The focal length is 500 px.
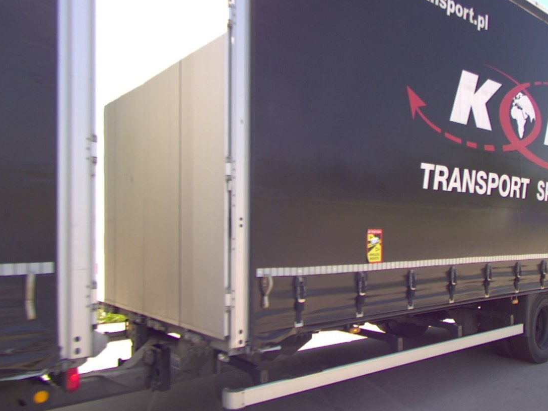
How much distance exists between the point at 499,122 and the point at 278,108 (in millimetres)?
2697

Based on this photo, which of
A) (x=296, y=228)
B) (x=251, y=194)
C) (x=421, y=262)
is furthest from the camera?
(x=421, y=262)

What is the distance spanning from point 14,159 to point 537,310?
1116 centimetres

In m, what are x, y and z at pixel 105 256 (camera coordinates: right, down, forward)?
(-0.83, 0.25, 2.52)

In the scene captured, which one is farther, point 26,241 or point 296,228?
point 26,241

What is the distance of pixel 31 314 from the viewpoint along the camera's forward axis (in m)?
8.18

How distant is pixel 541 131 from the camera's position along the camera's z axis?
17.7ft

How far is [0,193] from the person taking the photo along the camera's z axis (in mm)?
10883

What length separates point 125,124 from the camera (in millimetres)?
3977

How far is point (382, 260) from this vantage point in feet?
12.1

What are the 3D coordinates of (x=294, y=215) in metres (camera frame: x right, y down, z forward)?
(0.14, 0.07, 3.33)

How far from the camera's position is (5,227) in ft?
37.0

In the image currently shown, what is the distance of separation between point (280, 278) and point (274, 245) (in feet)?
0.78

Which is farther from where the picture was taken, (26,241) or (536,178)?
(26,241)

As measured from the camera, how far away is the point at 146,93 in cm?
367

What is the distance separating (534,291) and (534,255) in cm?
46

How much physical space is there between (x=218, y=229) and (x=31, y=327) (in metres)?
5.07

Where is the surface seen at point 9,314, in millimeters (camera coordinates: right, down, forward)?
(-4099, 1640, 7974)

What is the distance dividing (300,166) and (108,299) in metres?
2.03

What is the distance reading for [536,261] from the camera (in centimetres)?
540

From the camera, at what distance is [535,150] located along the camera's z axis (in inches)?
211

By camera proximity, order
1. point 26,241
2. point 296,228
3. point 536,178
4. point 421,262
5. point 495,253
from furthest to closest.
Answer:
point 26,241
point 536,178
point 495,253
point 421,262
point 296,228
